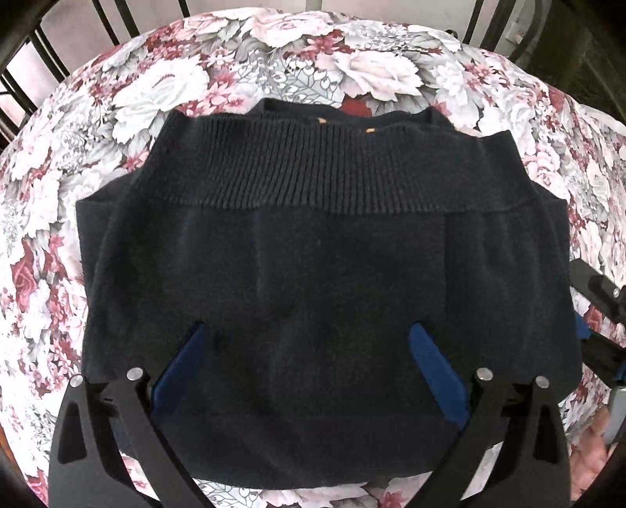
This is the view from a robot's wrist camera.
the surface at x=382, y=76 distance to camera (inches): 5.5
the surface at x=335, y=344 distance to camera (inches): 4.3
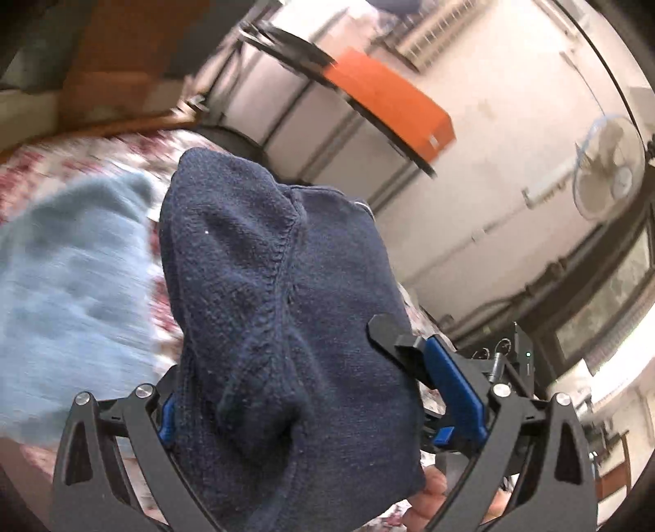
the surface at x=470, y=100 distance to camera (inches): 27.3
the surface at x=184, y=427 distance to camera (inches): 2.5
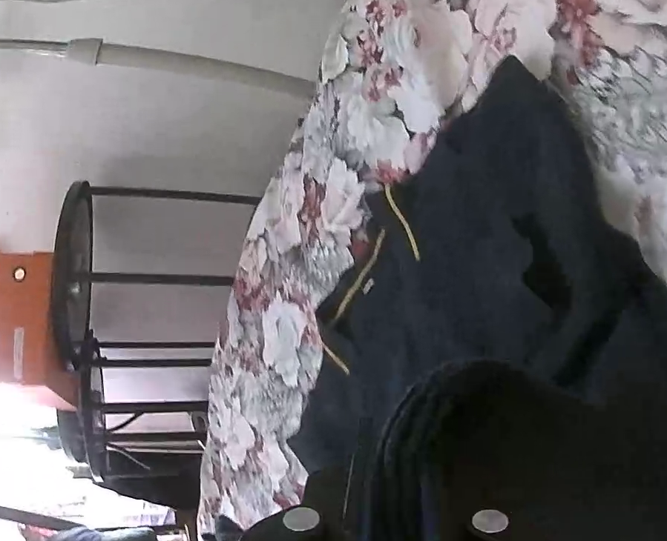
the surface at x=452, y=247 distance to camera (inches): 10.1
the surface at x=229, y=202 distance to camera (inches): 39.5
